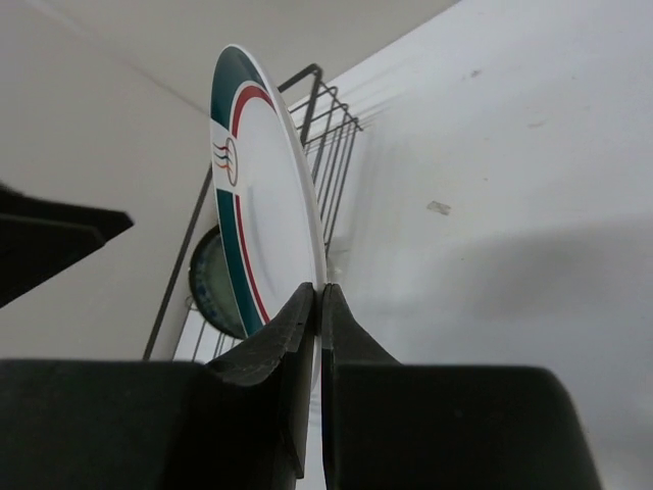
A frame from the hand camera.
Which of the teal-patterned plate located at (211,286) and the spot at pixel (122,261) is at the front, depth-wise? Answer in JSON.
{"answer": "teal-patterned plate located at (211,286)"}
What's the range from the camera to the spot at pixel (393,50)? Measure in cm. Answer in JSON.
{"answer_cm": 59.5}
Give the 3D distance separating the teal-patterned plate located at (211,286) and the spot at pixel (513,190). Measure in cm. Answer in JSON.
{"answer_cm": 32.8}
